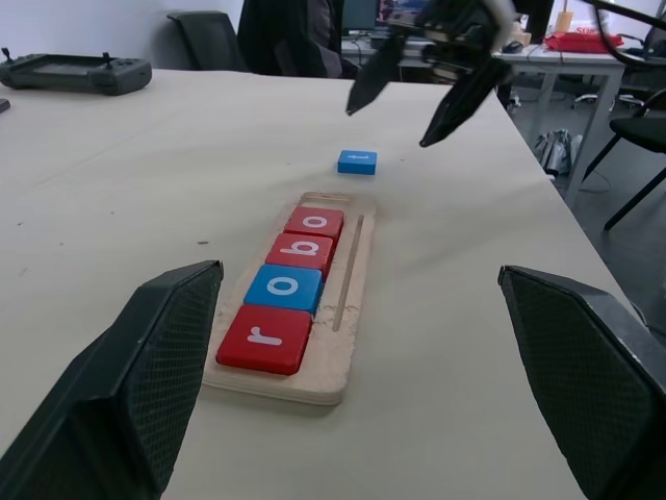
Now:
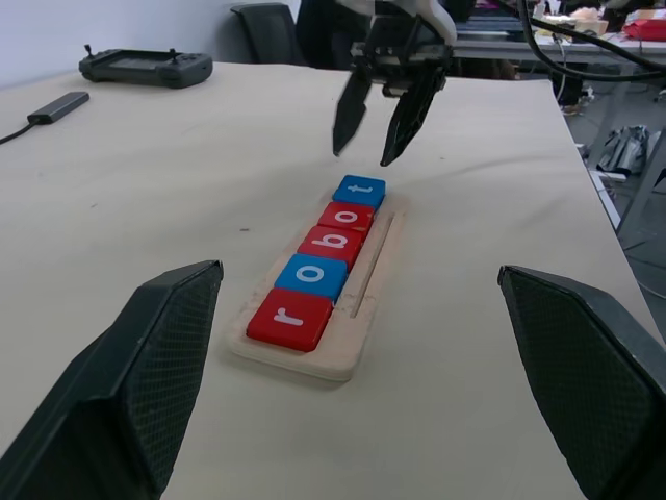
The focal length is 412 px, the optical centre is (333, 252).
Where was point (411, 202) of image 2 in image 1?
[378, 206]
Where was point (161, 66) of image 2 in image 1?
[94, 71]
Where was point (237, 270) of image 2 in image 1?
hidden
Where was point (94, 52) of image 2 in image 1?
[13, 57]
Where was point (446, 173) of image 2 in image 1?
[409, 175]
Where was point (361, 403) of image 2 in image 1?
[357, 428]
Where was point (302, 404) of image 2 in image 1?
[290, 436]
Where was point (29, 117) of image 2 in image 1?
out of view
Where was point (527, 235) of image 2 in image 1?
[497, 235]
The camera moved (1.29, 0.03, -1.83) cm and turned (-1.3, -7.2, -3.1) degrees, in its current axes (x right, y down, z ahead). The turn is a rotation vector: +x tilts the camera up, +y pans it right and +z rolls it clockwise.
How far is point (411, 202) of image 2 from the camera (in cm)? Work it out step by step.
Same point in image 1: (378, 206)
Lens distortion: small
Corrected for the turn = (378, 206) rotated by (1.3, 7.2, 3.1) degrees = (434, 199)
Parallax in x = 434 - 411 = 23 px
Pixels from centre = 434 - 333 = 101 px
Depth = (focal length · move right - pixels from centre · move ahead) / parallax = (412 · 1.29 - 101 · (-1.83)) / 23 = (531.48 - (-184.83)) / 23 = 716.31 / 23 = 31.1 cm
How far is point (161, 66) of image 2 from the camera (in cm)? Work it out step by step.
Same point in image 1: (94, 71)
Lens distortion: small
Corrected for the turn = (94, 71) rotated by (1.3, 7.2, 3.1) degrees = (166, 60)
Parallax in y = 60 - 66 = -6 px, too small to triangulate
Depth by eye ≈ 58.6 cm
